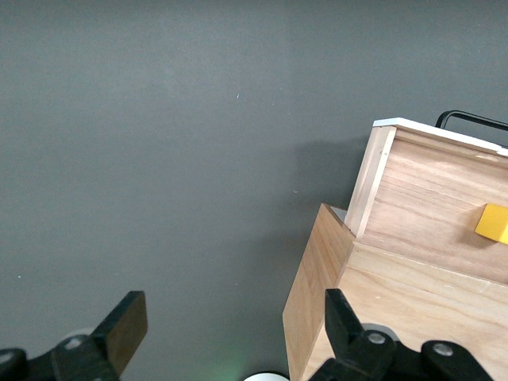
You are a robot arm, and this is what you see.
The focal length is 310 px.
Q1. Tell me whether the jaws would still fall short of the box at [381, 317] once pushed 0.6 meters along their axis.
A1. nope

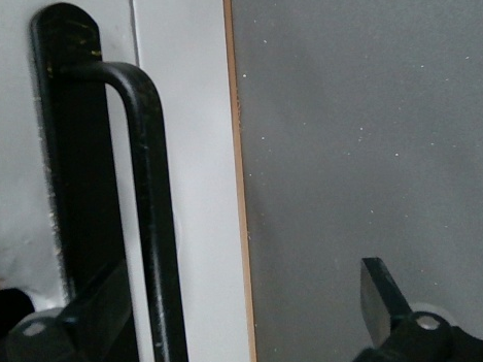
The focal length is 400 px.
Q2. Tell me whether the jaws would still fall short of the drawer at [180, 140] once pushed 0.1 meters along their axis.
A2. nope

